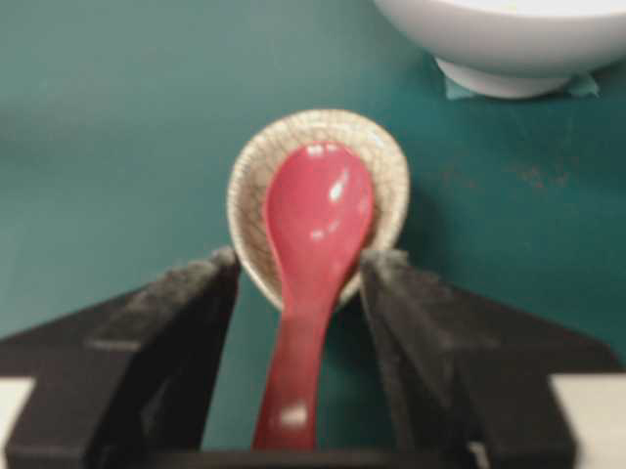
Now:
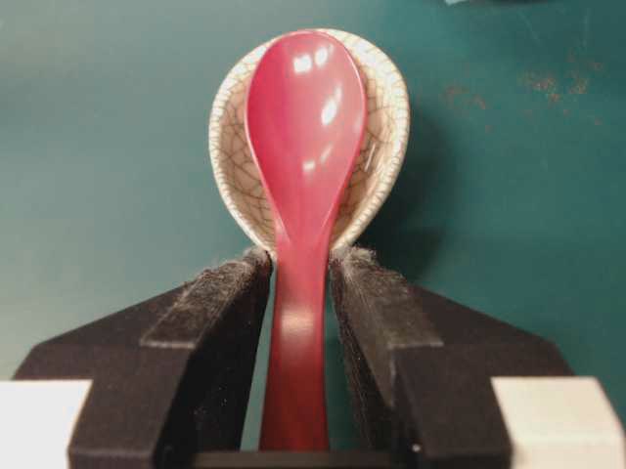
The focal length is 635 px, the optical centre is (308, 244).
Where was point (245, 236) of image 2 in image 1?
[252, 283]
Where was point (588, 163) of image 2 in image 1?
[565, 246]
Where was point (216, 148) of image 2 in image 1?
[234, 205]
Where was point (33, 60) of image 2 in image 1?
[71, 114]
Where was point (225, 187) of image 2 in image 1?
[239, 239]
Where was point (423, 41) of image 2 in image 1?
[424, 127]
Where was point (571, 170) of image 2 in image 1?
[550, 251]
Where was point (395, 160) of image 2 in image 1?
[394, 228]
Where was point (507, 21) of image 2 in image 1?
[499, 117]
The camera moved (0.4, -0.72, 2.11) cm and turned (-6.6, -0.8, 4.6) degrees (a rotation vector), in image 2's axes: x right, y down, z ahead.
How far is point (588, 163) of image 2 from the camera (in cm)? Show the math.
Match in image 1: (565, 246)
Lens distortion: small
Corrected for the turn = (565, 246) rotated by (6.6, 0.8, -4.6) degrees = (574, 151)
Parallax in x = 574 − 588 = -14 px
Pixels from centre = 574 − 308 = 266 px
Depth = (focal length × move right − pixels from centre × move ahead) ÷ parallax = (635 × 0.4 − 266 × 2.11) ÷ (-14) = (254 − 561.26) ÷ (-14) = -307.26 ÷ (-14) = 21.9 cm
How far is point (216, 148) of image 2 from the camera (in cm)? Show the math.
Match in image 1: (234, 205)
Lens distortion: small
Corrected for the turn = (234, 205) rotated by (6.6, 0.8, -4.6) degrees = (236, 137)
Parallax in x = 236 − 216 = 20 px
Pixels from centre = 236 − 308 = -72 px
Depth = (focal length × move right − pixels from centre × move ahead) ÷ parallax = (635 × 0.4 − (-72) × 2.11) ÷ 20 = (254 − (-151.92)) ÷ 20 = 405.92 ÷ 20 = 20.3 cm
